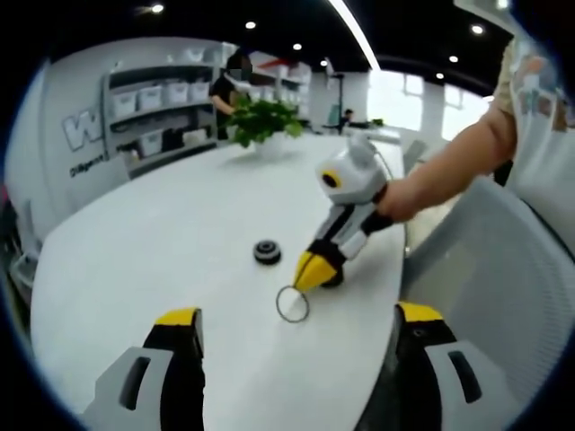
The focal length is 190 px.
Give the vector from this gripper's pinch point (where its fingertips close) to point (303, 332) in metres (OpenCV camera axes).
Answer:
(0.006, 0.067, 0.073)

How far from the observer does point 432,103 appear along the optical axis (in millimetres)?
3149

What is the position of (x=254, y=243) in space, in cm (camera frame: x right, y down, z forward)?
(-6.9, 4.0, 32.5)

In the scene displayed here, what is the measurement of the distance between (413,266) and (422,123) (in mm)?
5091

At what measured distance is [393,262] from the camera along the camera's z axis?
27.7 cm

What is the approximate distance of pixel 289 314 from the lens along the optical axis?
20.9 cm

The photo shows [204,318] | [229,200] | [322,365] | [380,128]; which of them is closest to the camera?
[322,365]

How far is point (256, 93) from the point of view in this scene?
2.592 metres

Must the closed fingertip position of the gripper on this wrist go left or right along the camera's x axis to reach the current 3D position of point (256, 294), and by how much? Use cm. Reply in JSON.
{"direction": "left", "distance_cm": 5.3}

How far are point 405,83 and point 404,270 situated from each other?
5311 mm

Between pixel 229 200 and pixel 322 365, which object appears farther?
pixel 229 200

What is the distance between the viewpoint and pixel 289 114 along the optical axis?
0.721 meters

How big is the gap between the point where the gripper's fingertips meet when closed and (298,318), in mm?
106

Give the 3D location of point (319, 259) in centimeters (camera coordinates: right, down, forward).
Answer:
(2.7, 4.3, 20.5)

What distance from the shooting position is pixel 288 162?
2.561 feet

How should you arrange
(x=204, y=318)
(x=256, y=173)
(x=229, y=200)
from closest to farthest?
(x=204, y=318) → (x=229, y=200) → (x=256, y=173)

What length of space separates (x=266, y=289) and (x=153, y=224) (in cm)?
34.3

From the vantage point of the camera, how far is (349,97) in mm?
4134

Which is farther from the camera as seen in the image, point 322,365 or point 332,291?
point 332,291

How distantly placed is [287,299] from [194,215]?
31.2cm

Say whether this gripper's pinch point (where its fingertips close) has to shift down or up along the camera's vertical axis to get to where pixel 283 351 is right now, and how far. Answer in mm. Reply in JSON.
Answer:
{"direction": "down", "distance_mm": 80}

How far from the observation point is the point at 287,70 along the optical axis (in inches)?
112.00

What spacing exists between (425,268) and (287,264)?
8.65 inches

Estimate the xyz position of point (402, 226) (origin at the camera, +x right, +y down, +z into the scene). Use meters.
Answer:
(0.232, 0.013, 0.363)

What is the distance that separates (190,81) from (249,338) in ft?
9.581

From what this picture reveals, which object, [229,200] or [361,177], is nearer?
[361,177]

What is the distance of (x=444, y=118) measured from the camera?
314.4 centimetres
